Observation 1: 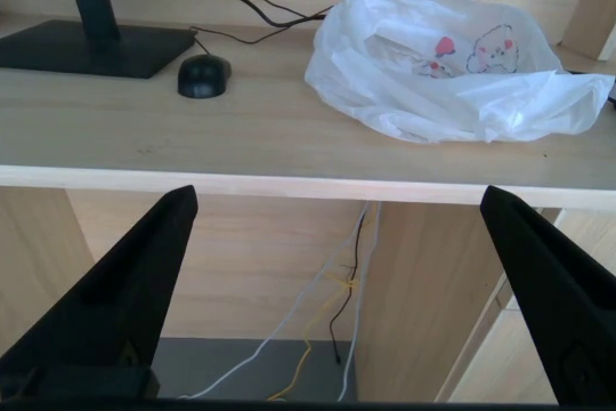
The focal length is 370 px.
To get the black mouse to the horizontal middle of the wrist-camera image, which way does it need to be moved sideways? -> right
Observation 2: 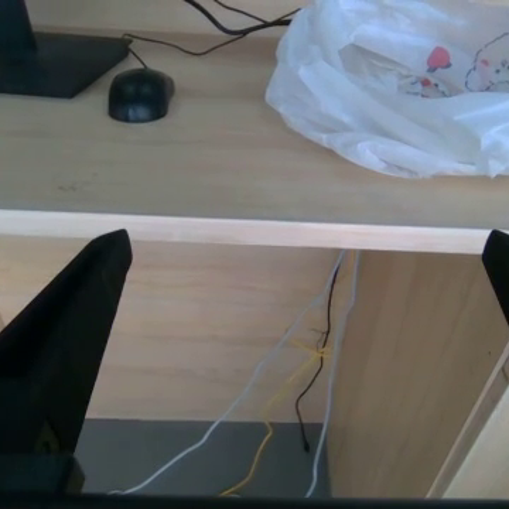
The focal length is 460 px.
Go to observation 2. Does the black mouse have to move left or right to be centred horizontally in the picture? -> right
